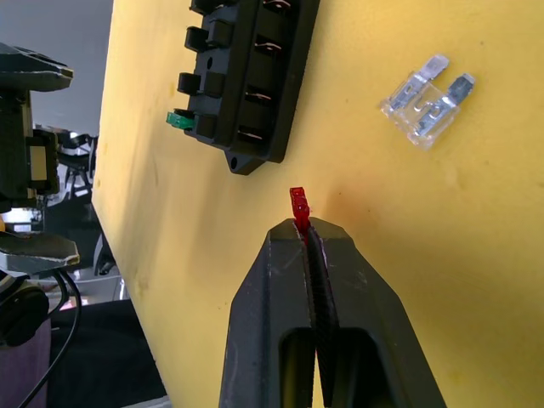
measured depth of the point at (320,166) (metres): 0.117
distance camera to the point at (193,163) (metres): 0.205
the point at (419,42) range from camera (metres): 0.089
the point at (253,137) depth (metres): 0.133
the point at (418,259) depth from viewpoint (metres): 0.084
